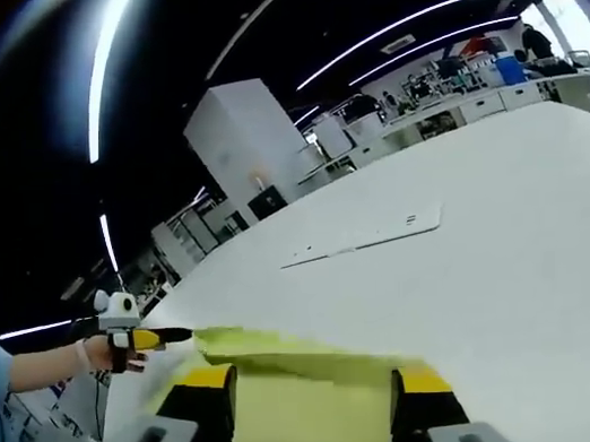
1. How much farther into the scene does pixel [106, 275] lie than the garment at [297, 409]? Use a full sentence.
Along the optical axis, pixel [106, 275] is offset behind the garment at [297, 409] by 444 cm.
2. the depth at pixel [200, 101]? Use a full sentence.
The camera's distance to pixel [200, 101] comes out to 275 cm.
3. Tell me which of pixel [304, 187] and pixel [398, 133] is more distant from the lens. Use a full sentence.
Between pixel [304, 187] and pixel [398, 133], the object deeper in the scene is pixel [304, 187].
4. Compare pixel [215, 118] with pixel [354, 321]: which one is closer to the camera? Use a full sentence.
Pixel [215, 118] and pixel [354, 321] differ in depth, and the closer of them is pixel [354, 321].
